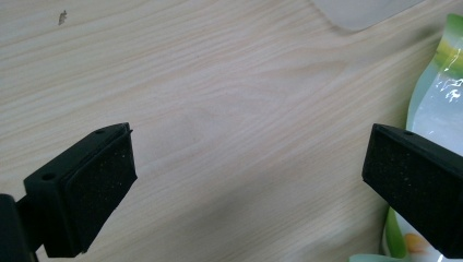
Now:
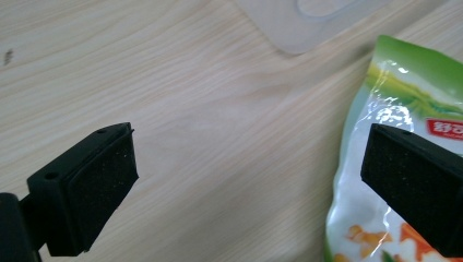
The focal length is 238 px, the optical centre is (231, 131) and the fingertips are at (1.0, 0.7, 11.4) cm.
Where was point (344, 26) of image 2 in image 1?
[404, 7]
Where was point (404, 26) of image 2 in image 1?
out of view
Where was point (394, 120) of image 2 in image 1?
out of view
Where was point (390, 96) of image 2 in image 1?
[460, 77]
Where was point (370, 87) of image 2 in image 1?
[439, 66]
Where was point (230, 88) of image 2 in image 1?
[283, 61]
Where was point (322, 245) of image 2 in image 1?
[384, 225]
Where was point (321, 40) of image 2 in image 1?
[379, 20]
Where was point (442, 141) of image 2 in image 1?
out of view
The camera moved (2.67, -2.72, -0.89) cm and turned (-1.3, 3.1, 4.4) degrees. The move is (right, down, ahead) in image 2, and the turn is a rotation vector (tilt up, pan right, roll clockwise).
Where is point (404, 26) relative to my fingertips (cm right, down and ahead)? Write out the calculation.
Match in image 1: out of view, so can't triangulate
Depth by eye ≈ 22.8 cm
Right of the camera ≈ 16.8 cm
Down from the camera ≈ -10.1 cm
From the fingertips = (right, down, depth) - fingertips = (16.8, -10.1, 22.8) - (1.0, 0.7, 11.4) = (15.8, -10.8, 11.4) cm
Would closing now pinch that exact spot? no
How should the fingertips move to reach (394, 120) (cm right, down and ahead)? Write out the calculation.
Match in image 1: out of view, so can't triangulate
Depth by eye ≈ 17.6 cm
Right of the camera = (x - centre x) · depth / focal length = (394 - 231) · 17.6 / 238 = 12.1 cm
Down from the camera = (y - centre y) · depth / focal length = (120 - 131) · 17.6 / 238 = -0.8 cm
From the fingertips = (right, down, depth) - fingertips = (12.1, -0.8, 17.6) - (1.0, 0.7, 11.4) = (11.1, -1.5, 6.2) cm
Would closing now pinch that exact spot? no
